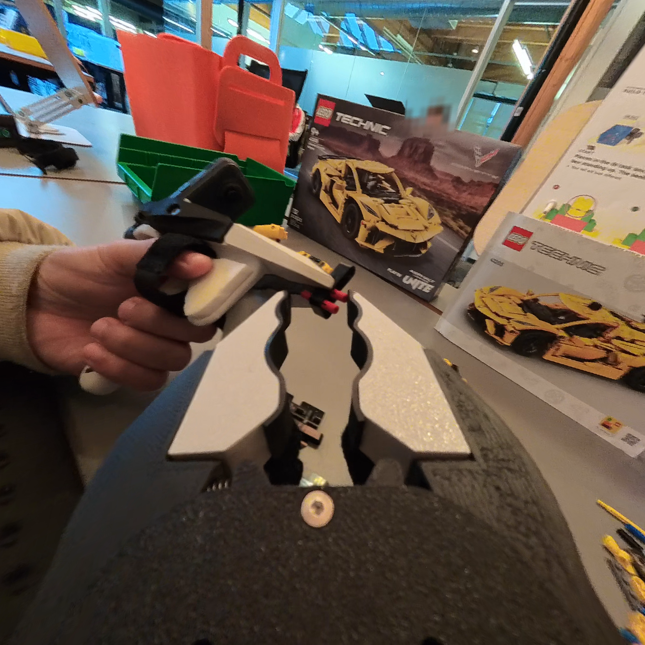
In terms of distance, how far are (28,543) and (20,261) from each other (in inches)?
5.94

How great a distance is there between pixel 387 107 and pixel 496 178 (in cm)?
181.0

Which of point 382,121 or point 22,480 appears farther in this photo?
point 382,121

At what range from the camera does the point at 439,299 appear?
21.56 inches

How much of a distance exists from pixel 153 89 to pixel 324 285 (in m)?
0.90

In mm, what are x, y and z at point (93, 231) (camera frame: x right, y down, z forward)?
(-341, -135, 403)

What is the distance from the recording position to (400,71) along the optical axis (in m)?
3.66

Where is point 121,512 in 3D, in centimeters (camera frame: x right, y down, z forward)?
(-3.9, 3.7, 5.3)

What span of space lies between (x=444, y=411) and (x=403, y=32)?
5.42 m

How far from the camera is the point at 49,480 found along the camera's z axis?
0.15m

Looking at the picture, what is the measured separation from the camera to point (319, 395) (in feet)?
0.89

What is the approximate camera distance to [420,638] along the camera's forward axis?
0.04m

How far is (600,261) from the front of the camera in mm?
304

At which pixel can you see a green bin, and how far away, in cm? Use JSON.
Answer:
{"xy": [167, 174], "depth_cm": 42.9}

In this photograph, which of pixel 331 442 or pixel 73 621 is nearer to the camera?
pixel 73 621

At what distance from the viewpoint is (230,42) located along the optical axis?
572mm

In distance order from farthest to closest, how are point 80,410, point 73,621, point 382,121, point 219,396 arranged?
point 382,121 → point 80,410 → point 219,396 → point 73,621

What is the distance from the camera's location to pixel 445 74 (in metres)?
3.40
